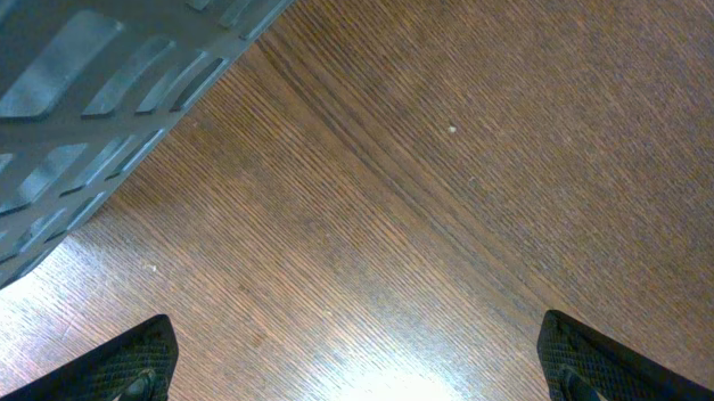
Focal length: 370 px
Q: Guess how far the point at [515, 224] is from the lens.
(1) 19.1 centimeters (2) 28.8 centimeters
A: 1
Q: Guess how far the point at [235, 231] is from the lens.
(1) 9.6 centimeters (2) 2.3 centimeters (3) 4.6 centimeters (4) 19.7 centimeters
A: 4
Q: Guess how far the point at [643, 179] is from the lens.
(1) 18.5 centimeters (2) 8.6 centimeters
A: 1
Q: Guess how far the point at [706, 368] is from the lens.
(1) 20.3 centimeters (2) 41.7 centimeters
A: 1
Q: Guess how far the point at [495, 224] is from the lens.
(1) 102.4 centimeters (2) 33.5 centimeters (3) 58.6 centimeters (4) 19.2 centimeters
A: 4
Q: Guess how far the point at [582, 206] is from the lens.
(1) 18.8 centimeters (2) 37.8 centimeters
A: 1
